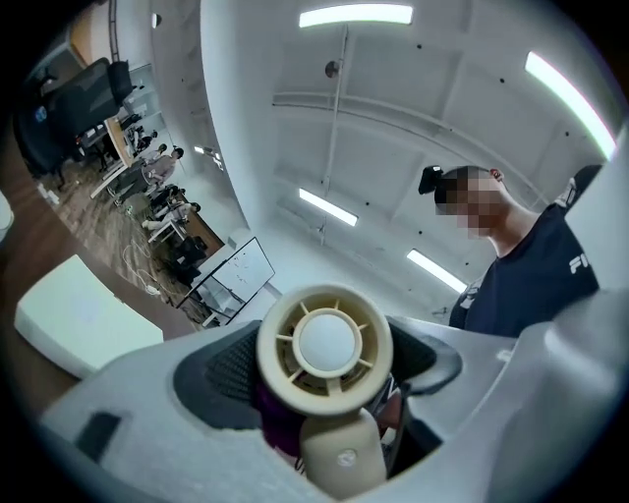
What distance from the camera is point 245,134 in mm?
2159

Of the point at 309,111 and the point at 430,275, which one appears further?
the point at 430,275

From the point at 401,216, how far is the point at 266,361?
9.279ft

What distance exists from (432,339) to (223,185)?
581.4 cm

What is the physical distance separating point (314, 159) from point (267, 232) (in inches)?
86.04

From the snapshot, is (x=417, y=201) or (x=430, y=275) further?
(x=430, y=275)

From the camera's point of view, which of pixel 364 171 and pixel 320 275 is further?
pixel 320 275

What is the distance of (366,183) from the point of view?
2.450 metres

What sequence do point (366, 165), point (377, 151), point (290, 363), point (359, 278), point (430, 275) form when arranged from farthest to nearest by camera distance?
1. point (359, 278)
2. point (430, 275)
3. point (366, 165)
4. point (377, 151)
5. point (290, 363)

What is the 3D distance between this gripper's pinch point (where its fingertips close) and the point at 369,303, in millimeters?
35

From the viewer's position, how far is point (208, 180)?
4350mm

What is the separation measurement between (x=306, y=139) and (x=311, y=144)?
0.512ft

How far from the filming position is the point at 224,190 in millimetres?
4234

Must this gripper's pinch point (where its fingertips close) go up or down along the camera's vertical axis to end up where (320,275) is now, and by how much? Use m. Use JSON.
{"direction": "down", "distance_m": 0.561}

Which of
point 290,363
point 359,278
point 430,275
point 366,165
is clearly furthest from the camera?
point 359,278

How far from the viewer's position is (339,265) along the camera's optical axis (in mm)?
3493

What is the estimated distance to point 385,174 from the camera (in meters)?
2.138

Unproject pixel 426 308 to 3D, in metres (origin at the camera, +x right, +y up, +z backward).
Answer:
(2.546, -1.452, -2.979)

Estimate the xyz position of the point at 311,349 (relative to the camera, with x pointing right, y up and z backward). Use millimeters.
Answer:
(-5, -57, -75)

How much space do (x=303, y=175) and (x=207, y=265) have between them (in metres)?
3.125

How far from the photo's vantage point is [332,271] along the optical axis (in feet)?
11.180

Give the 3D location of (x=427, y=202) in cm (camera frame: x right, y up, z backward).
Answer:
(167.5, 71.7, -197.8)

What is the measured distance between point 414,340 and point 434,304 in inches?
159.99

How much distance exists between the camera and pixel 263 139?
2532 mm

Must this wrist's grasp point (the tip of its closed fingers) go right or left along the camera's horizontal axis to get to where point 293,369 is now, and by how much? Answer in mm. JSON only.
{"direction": "left", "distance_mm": 24}

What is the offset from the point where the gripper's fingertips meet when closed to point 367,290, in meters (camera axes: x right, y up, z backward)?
(1.054, -0.886, -3.079)

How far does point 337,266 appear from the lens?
347.3 centimetres
